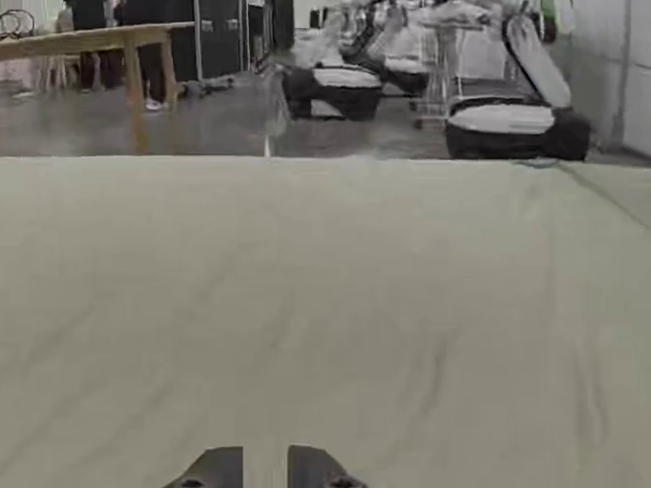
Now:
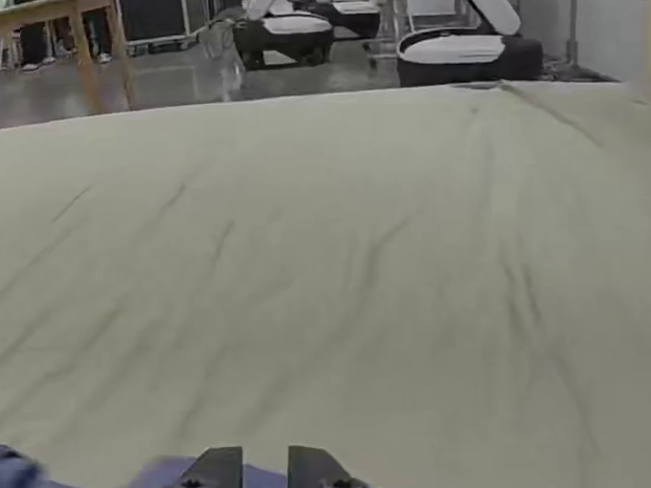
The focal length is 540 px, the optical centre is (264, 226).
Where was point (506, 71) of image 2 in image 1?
[556, 146]
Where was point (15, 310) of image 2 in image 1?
[62, 367]
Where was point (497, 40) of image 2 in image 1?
[548, 112]
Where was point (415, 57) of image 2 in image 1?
[465, 123]
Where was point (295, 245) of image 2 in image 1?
[360, 329]
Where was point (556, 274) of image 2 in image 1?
[622, 383]
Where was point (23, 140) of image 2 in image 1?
[72, 173]
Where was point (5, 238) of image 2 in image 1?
[52, 281]
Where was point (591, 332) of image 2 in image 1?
out of view
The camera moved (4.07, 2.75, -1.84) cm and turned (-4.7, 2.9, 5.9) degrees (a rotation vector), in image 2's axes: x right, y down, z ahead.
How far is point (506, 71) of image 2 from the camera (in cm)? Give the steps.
Match in image 1: (556, 146)
Lens distortion: too large to triangulate
Depth by eye ≈ 224.6 cm
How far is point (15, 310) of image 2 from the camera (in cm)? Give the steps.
Match in image 1: (62, 367)
Lens distortion: too large to triangulate
Depth by eye ≈ 45.2 cm
